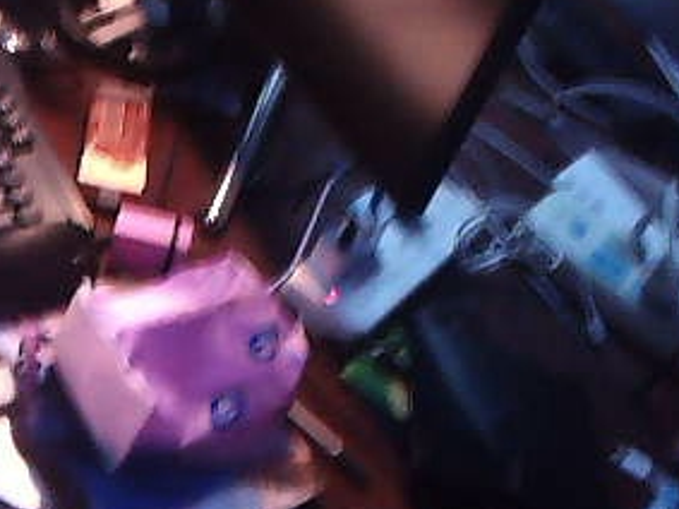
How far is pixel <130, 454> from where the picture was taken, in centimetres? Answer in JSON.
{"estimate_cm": 63.9}

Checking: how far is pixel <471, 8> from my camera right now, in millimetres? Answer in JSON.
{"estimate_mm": 666}

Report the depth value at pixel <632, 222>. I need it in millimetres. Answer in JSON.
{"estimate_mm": 1050}

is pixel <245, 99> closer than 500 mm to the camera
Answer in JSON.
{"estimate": false}

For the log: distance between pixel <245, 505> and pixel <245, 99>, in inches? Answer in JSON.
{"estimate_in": 17.6}

